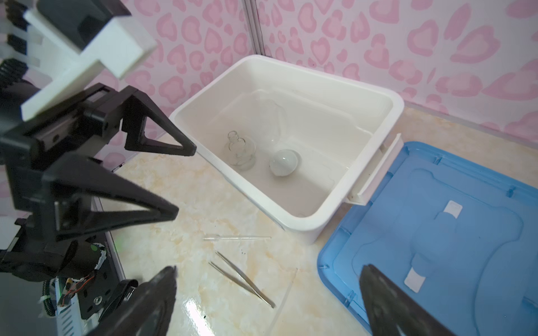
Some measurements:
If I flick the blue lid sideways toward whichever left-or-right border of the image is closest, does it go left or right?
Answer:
right
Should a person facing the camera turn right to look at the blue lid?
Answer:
no
